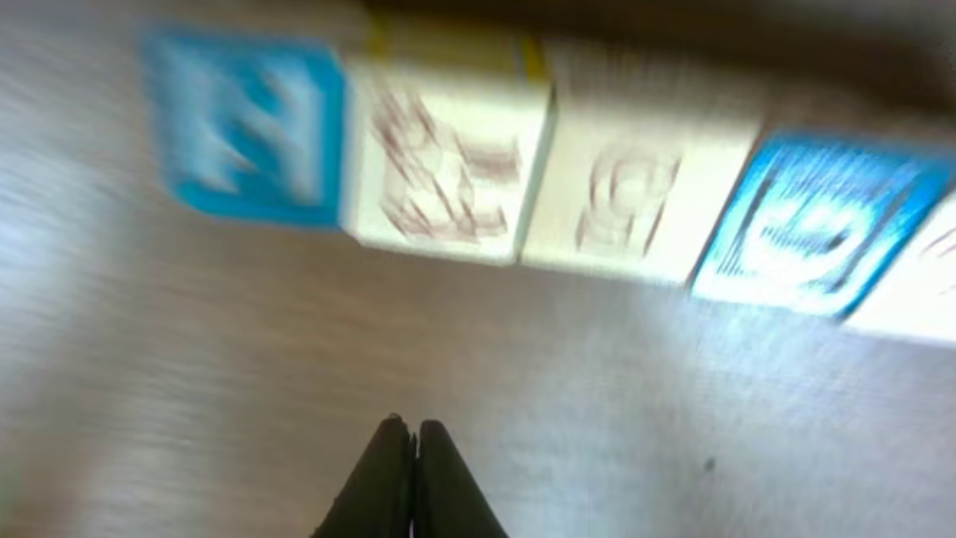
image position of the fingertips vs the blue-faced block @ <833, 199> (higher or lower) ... Lower.
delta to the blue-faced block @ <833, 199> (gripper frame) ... Right by 6 centimetres, up by 4 centimetres, forward by 1 centimetre.
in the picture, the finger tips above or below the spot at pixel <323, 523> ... Above.
